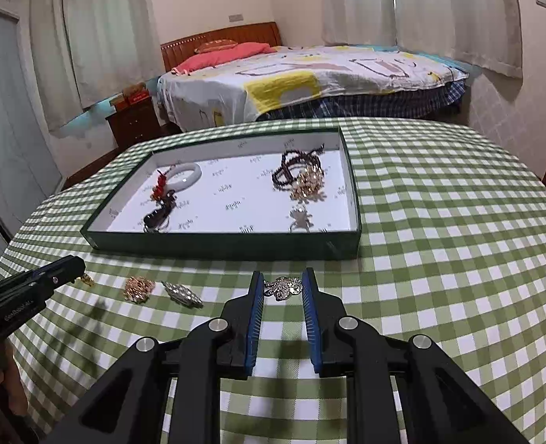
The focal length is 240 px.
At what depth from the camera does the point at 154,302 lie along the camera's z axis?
19.5cm

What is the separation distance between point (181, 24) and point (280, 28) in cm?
115.6

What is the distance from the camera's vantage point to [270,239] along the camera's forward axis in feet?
0.62

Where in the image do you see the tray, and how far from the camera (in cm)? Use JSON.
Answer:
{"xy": [221, 244], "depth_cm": 20.3}

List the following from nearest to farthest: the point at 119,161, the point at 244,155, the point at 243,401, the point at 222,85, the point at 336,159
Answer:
the point at 243,401 < the point at 336,159 < the point at 244,155 < the point at 119,161 < the point at 222,85

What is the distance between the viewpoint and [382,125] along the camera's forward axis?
0.44 m

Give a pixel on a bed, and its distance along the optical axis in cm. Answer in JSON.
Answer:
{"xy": [320, 76], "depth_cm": 59.4}

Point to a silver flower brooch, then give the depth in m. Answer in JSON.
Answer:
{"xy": [284, 288], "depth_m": 0.135}

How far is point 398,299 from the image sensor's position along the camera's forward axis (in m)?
0.16

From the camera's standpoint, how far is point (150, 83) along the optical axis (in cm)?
187.3

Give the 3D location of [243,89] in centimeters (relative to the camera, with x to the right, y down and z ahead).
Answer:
(-7.7, -32.7, 53.6)

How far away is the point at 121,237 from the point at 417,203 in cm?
32.4

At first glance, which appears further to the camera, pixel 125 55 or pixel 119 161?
pixel 125 55

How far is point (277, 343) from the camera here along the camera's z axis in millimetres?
155

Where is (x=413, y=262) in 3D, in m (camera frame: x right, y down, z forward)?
(0.120, 0.035, 0.181)

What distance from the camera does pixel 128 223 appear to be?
29.2 cm

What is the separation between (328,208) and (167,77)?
85.59 inches

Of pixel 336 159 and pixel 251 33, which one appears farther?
pixel 251 33

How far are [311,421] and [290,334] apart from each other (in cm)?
6.5

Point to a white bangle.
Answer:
(187,174)

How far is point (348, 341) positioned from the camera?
71 mm
